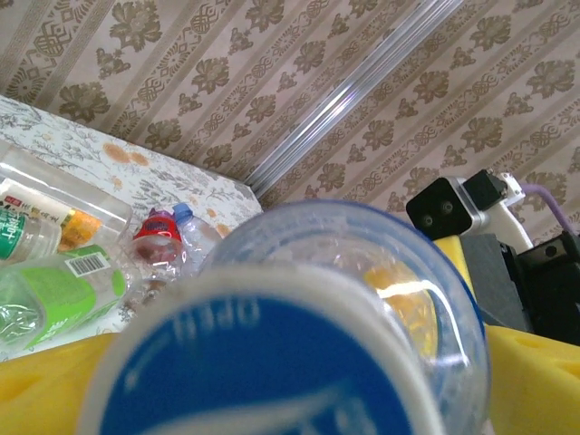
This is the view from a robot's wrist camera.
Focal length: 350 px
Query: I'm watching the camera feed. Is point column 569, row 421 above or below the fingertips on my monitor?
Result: Below
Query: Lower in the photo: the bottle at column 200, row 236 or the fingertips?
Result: The fingertips
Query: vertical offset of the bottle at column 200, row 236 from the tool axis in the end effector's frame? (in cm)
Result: Down by 16.9 cm
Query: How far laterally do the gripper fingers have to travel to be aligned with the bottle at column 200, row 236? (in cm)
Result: Left by 13.4 cm
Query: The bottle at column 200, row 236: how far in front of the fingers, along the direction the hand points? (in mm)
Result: 368 mm
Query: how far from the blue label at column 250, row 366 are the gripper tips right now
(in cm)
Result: 3.3 cm
